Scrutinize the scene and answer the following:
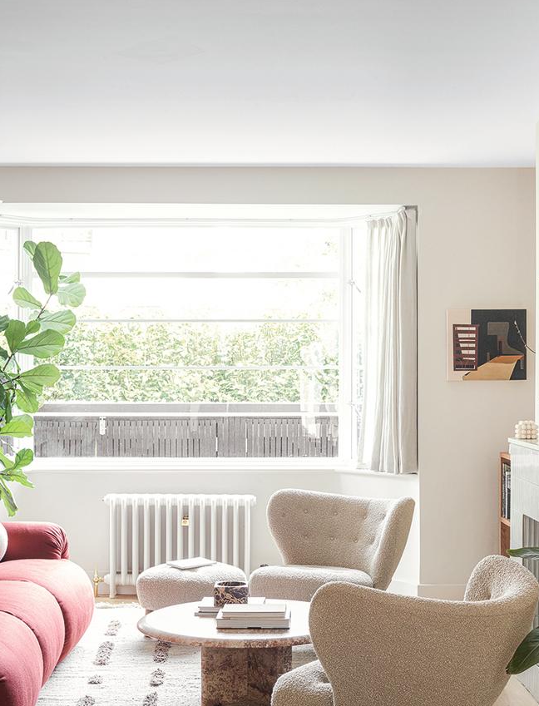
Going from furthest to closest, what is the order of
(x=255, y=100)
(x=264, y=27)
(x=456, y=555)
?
(x=456, y=555)
(x=255, y=100)
(x=264, y=27)

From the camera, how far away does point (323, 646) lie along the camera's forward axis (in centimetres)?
274

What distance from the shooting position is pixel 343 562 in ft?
16.6

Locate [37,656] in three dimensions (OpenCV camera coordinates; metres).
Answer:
(-0.93, 1.21, 3.65)

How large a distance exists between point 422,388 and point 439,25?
2720 millimetres

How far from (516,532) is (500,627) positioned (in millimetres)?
1767

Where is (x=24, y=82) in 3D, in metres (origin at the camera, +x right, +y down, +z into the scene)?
(-1.07, -1.18, 4.19)

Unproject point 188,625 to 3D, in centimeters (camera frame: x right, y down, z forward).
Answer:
(-34, 114, 381)

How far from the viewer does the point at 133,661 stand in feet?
15.1

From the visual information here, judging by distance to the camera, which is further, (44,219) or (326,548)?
(44,219)

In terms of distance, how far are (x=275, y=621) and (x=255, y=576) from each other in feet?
3.45

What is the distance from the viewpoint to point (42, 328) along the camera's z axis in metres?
6.06

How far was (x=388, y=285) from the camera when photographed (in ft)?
19.3

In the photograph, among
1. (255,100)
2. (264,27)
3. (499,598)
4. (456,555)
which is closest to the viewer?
(499,598)

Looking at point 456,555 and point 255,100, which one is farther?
point 456,555

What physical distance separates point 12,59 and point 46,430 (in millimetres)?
3152

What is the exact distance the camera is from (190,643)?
3.61 meters

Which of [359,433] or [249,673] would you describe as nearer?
[249,673]

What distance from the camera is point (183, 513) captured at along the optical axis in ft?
19.9

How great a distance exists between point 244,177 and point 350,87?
5.63ft

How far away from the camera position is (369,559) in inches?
194

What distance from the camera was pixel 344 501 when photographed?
521 cm

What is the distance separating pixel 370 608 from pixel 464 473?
3.16 metres
